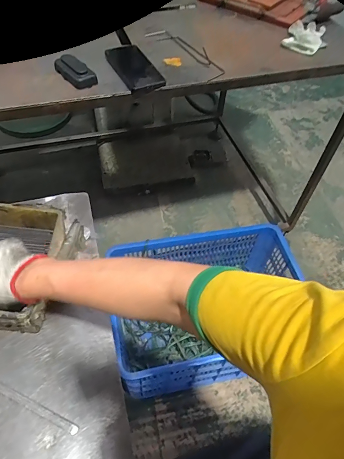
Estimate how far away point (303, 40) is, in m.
0.830
